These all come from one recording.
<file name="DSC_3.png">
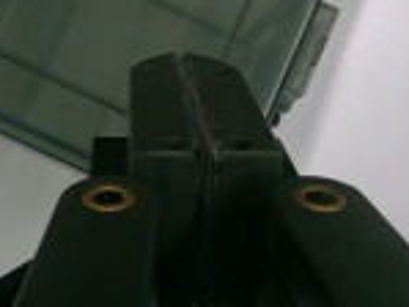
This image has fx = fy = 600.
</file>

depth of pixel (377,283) Roughly 6.6 cm.
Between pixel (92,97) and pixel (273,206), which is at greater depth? Pixel (92,97) is more distant.
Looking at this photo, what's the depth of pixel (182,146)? 8.7 cm, roughly.
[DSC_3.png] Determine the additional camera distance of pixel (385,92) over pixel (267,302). Pixel (385,92) is farther by 8.5 cm.
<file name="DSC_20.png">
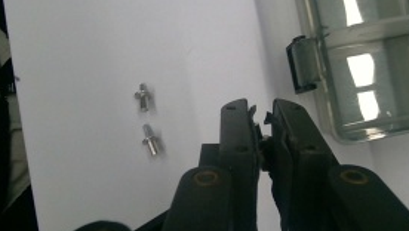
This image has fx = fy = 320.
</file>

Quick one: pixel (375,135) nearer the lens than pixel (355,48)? yes
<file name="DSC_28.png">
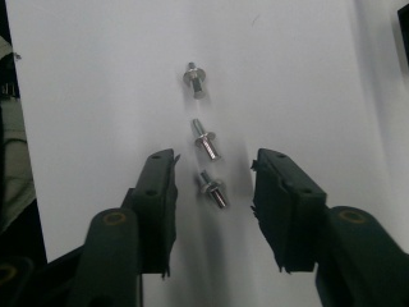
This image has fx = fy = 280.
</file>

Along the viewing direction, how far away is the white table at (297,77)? Close to 11.8 cm.
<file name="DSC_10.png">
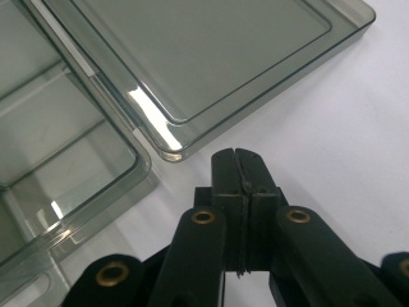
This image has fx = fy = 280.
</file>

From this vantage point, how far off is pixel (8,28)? 12.8 cm or so.
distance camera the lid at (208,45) About 15.9 cm.
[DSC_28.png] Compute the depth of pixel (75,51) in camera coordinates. It's 11.4 cm away.
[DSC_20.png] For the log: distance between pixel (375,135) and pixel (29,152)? approx 18.8 cm
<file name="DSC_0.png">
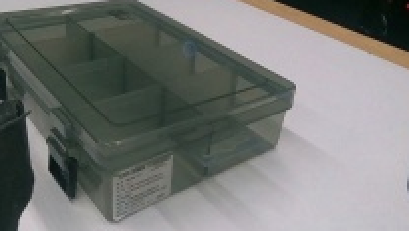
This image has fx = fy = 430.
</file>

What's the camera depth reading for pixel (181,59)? It's about 32.8 cm away.
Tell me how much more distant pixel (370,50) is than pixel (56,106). It's 28.0 cm farther away.
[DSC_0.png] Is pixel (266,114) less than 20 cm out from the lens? no
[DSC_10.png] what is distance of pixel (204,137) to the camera Around 14.1 cm.
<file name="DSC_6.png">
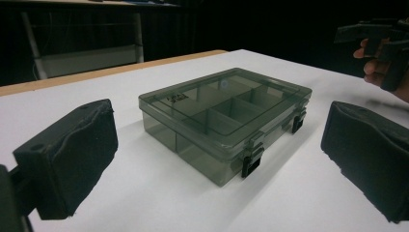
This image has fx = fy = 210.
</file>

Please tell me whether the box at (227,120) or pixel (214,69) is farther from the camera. It would be pixel (214,69).
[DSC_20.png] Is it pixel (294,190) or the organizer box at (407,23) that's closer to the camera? Pixel (294,190) is the nearer one.
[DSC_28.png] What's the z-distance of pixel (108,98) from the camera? It's 11.5 cm away.
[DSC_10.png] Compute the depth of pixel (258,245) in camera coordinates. Looks like 7.9 cm.
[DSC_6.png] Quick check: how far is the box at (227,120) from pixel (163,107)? It comes to 7.0 cm.
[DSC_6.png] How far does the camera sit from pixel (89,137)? It's 7.3 cm away.
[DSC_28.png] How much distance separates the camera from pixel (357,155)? Maybe 11.8 cm.
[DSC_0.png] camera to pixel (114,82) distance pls Roughly 29.7 cm.
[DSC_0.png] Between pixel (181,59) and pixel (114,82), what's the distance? The distance is about 5.9 cm.
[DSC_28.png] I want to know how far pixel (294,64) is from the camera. The depth is 11.8 cm.
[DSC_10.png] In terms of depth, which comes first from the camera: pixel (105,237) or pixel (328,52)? The closer one is pixel (105,237).
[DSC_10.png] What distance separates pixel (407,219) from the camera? It's roughly 12.5 cm from the lens.
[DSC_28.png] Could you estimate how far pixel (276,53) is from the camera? About 11.7 cm from the camera.
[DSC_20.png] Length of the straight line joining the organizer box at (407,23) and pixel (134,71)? Straight line: 14.4 cm.
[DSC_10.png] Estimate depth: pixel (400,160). Pixel (400,160) sits about 13.3 cm away.
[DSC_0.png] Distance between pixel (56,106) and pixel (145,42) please That's roughly 14.6 cm.
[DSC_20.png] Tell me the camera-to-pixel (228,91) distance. 18.3 cm.
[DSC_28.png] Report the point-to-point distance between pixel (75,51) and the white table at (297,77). I get 9.3 cm.
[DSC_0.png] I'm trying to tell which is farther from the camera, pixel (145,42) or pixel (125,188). I'd go with pixel (145,42).
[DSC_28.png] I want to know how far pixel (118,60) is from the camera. It's about 11.5 cm away.
